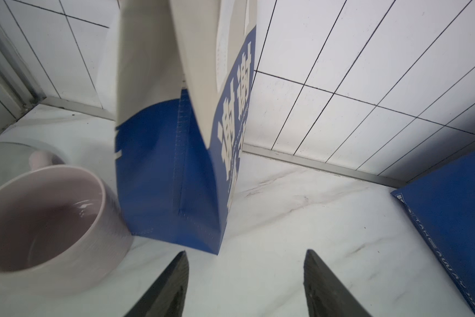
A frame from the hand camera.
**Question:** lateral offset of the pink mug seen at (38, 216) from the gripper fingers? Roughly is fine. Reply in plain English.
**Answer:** For the fingers to line up with the pink mug seen at (38, 216), the hand should shift 21 centimetres left.

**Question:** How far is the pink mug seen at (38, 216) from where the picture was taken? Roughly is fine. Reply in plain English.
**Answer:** The pink mug seen at (38, 216) lies at roughly 19 centimetres from the camera.

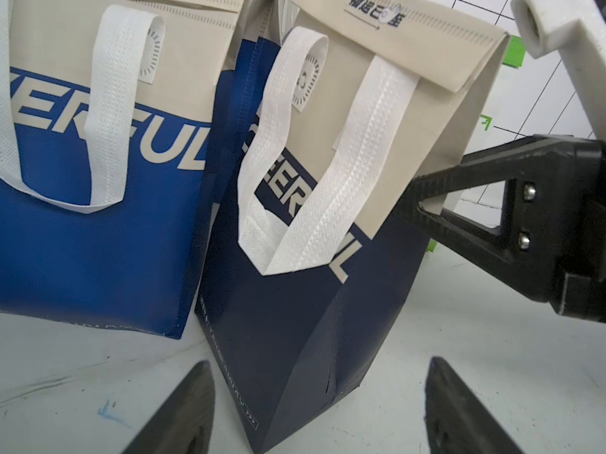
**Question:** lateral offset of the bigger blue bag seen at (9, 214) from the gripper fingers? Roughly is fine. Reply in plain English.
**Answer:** For the fingers to line up with the bigger blue bag seen at (9, 214), the hand should shift 16 centimetres left.

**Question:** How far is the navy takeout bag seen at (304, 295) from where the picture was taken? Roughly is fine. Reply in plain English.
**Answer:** The navy takeout bag seen at (304, 295) lies at roughly 19 centimetres from the camera.

